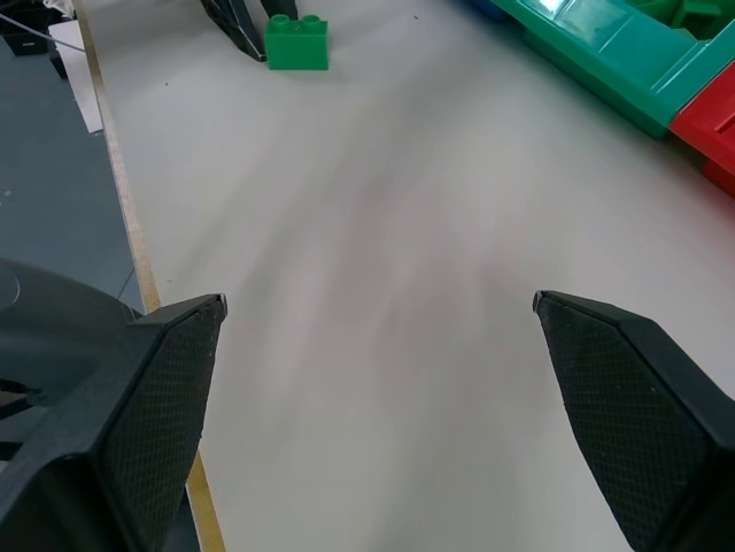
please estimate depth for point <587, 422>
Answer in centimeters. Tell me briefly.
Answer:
Maybe 8.2 cm.
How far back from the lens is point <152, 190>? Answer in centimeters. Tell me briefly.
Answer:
Looks like 19.3 cm.
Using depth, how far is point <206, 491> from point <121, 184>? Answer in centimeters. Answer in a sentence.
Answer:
My estimate is 13.7 cm.
